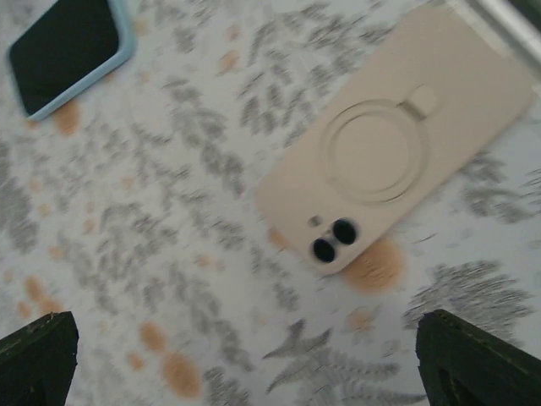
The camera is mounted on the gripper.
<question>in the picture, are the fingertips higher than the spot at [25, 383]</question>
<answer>Yes.</answer>
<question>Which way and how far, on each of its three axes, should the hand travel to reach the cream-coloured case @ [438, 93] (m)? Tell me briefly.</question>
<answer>Estimate: 0.103 metres right, 0.042 metres up and 0.130 metres forward.</answer>
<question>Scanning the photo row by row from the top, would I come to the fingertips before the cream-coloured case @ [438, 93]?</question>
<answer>No.</answer>
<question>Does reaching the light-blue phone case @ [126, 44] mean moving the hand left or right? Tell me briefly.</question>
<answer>Left.</answer>
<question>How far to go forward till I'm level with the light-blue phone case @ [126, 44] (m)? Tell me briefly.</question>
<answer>About 0.232 metres, forward only.</answer>
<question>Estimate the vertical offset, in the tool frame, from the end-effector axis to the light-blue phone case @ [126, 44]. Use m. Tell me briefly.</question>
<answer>About 0.063 metres up.</answer>
